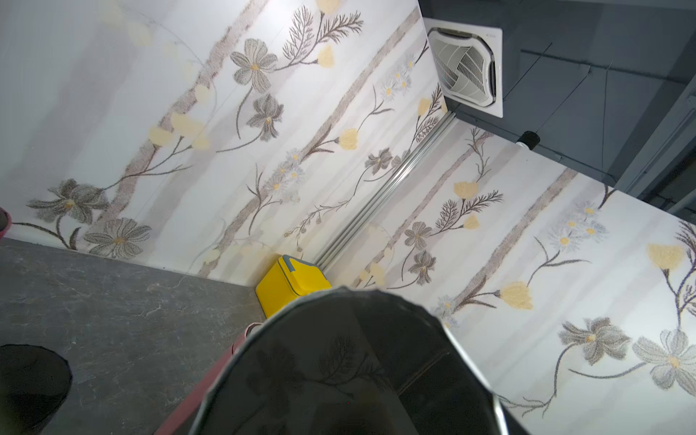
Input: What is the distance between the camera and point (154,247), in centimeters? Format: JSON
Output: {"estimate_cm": 59.7}
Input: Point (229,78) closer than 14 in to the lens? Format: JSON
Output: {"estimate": false}
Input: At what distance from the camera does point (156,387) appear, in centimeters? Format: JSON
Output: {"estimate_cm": 41.3}
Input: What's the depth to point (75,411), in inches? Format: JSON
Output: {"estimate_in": 12.8}
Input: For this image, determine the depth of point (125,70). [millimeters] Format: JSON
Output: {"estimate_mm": 425}
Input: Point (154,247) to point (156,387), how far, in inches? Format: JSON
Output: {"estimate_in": 12.3}
